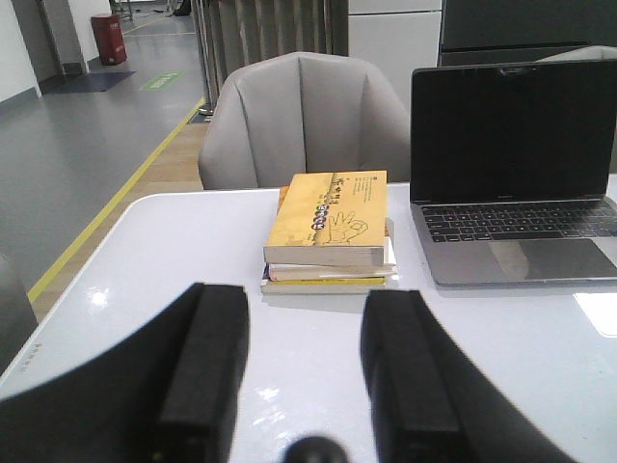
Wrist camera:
How far away does point (424, 357) sit from the point where this was shot? [cm] Leave out the unit. Answer: 8.7
Report the point-to-point distance between point (399, 434) and point (504, 110). [cm] Leave out the unit. Answer: 71.5
From this vantage point, how far off is point (504, 110)? [cm] Leave out the unit. Answer: 70.7
